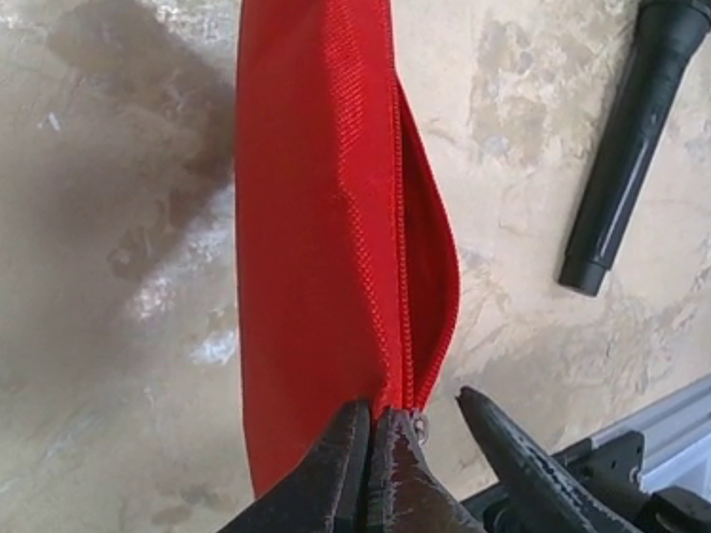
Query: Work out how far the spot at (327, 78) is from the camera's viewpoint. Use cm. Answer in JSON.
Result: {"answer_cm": 17.9}
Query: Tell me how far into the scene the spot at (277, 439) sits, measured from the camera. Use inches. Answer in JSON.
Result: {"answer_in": 7.2}
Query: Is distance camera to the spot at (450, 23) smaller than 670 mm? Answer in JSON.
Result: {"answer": true}
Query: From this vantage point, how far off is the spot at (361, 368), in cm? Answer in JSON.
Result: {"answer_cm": 15.3}
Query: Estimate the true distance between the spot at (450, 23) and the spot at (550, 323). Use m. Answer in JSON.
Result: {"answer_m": 0.219}
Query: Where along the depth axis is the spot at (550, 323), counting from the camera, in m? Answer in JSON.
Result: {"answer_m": 0.504}
